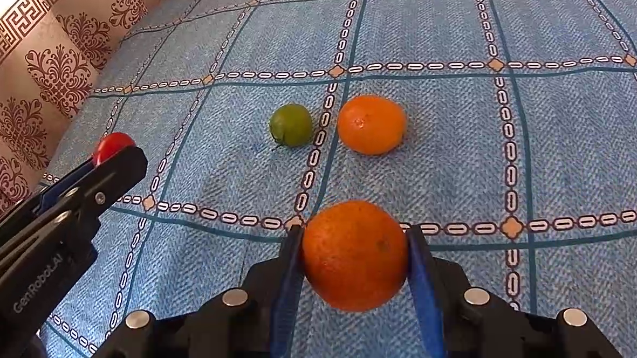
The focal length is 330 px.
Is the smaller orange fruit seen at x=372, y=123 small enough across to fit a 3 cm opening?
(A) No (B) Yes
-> (A)
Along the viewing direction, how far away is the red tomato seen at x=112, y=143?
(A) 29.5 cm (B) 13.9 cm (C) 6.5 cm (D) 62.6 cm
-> (B)
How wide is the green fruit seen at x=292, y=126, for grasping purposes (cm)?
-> 2.9 cm
